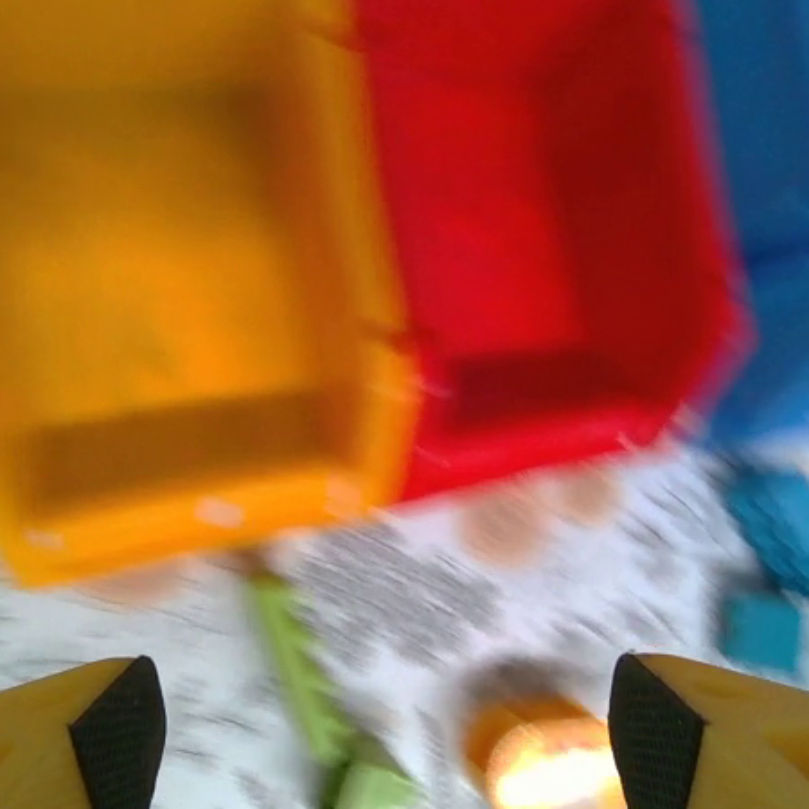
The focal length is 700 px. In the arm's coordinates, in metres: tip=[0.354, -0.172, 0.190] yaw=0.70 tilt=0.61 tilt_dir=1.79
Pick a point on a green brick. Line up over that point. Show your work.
Green brick: at (304, 675)
Spot straight below the gripper: (239, 565)
Error right in the image ≈ 0.019 m
Error up in the image ≈ -0.035 m
Image right, in the arm's axes = (cos(yaw), sin(yaw)) = (cos(0.70), sin(0.70)) = (0.765, 0.644)
Image up, in the arm's axes = (-sin(yaw), cos(yaw)) = (-0.644, 0.765)
Move = error right × image right + error up × image up = 0.019 × (0.765, 0.644) + (-0.035) × (-0.644, 0.765) = (0.037, -0.015) m
New position = tip + move = (0.354, -0.172) + (0.037, -0.015) = (0.391, -0.187) m
Distance to move = √(0.037² + (-0.015)²) = 0.040 m
Lined up before the move (within 0.02 m)? 0.040 ≥ 0.02, so no
